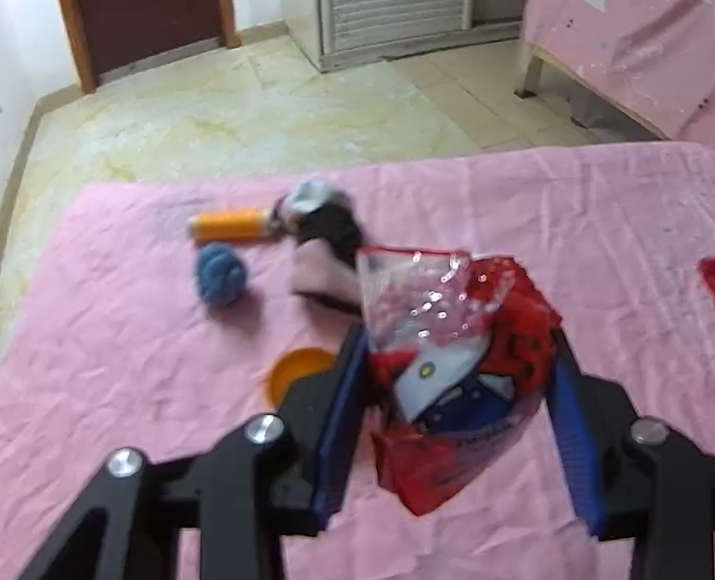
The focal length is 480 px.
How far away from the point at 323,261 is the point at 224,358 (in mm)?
76

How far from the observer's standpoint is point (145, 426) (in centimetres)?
22.8

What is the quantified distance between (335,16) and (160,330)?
1.956 meters

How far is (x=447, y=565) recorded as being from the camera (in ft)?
0.584

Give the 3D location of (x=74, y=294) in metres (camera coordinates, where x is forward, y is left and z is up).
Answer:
(0.286, 0.193, -0.009)

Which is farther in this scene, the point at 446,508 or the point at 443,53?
the point at 443,53

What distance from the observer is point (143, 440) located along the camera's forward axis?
0.223 meters

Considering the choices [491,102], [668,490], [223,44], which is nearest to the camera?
[668,490]

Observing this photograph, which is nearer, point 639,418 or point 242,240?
point 639,418

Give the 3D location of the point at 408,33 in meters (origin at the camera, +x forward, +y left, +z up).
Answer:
(2.016, -0.203, 1.191)

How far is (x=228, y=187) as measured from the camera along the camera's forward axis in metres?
0.339

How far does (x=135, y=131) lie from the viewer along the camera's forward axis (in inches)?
72.10

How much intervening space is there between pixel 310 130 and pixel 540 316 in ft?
5.710

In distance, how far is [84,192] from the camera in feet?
1.188

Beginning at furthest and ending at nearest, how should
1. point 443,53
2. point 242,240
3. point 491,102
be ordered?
point 443,53
point 491,102
point 242,240

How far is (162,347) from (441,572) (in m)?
0.184

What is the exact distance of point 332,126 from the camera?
1.736m

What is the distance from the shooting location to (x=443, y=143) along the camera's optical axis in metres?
1.626

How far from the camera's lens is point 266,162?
63.73 inches

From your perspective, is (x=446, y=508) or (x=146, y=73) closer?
(x=446, y=508)

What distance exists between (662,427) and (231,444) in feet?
0.250

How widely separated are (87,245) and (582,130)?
70.29 inches

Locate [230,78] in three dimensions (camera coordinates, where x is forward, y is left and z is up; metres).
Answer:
(2.051, 0.631, 0.952)
